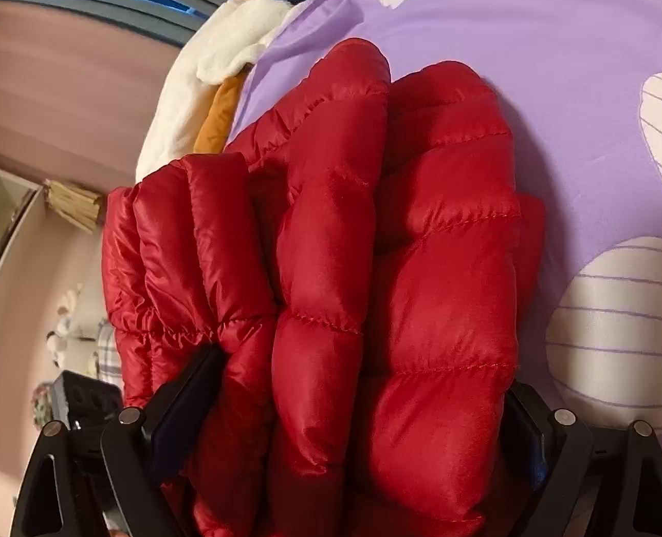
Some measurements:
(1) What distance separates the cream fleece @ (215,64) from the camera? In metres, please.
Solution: Roughly 0.448 m.
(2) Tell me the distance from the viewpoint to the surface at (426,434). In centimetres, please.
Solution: Roughly 6.4 cm.
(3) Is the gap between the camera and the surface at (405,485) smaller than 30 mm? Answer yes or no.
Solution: No.
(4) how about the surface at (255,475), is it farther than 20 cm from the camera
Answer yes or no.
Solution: No.
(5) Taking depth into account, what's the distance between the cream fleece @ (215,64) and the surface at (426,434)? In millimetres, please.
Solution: Roughly 597 mm.
